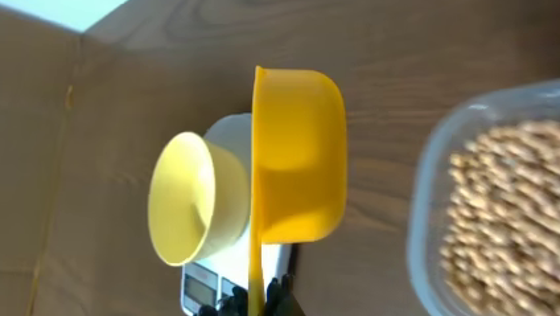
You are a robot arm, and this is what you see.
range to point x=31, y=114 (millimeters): 985
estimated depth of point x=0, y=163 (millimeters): 946
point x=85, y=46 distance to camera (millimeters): 994
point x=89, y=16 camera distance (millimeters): 936
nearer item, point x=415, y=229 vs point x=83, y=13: point x=415, y=229
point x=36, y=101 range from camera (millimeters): 993
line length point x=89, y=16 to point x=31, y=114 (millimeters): 275
